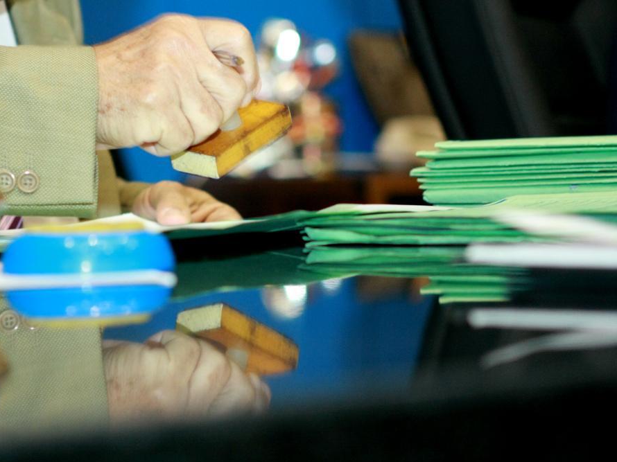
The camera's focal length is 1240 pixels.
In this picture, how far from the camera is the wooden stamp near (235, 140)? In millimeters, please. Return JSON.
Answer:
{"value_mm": 612}
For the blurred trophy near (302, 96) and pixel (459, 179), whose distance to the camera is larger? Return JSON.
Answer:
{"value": "blurred trophy near (302, 96)"}
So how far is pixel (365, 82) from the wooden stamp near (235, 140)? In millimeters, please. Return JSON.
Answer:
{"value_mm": 1767}
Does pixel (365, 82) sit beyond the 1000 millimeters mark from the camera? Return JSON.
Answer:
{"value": true}
